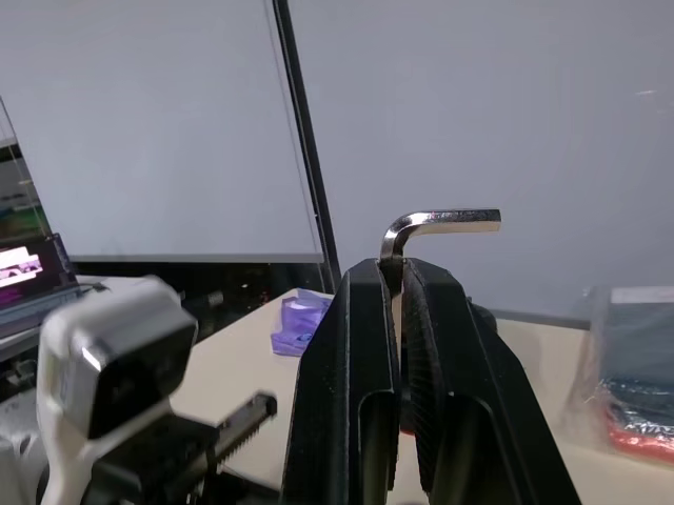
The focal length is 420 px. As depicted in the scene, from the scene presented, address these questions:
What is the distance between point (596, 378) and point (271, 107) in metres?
0.76

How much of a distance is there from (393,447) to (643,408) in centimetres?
43.5

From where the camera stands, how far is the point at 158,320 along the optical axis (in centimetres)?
14.5

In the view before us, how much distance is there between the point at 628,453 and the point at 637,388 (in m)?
0.07

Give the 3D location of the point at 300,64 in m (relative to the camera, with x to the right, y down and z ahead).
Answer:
(-0.066, -0.370, 0.819)

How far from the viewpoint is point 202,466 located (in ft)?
0.55

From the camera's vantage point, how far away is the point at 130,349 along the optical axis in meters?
0.13

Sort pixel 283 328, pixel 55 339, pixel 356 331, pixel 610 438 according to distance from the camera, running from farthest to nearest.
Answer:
pixel 283 328, pixel 610 438, pixel 55 339, pixel 356 331

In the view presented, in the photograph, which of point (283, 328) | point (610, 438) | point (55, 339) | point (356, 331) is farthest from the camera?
point (283, 328)

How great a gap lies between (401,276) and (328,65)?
79.5 centimetres

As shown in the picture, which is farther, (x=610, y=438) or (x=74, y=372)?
(x=610, y=438)

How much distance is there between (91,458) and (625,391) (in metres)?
0.45

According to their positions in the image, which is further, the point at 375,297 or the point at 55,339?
the point at 55,339

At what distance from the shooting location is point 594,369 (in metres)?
0.43

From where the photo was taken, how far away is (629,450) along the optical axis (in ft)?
1.18

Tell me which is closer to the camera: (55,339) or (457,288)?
(457,288)

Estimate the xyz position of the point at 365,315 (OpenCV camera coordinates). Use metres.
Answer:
(0.005, 0.010, 0.070)

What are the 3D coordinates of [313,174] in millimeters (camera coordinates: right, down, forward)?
(-45, -172, 917)

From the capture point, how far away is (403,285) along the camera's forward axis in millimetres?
92

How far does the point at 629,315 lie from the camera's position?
0.46 m

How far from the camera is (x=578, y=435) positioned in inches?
15.31

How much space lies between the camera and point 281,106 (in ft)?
2.92

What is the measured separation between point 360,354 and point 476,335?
1.9 centimetres
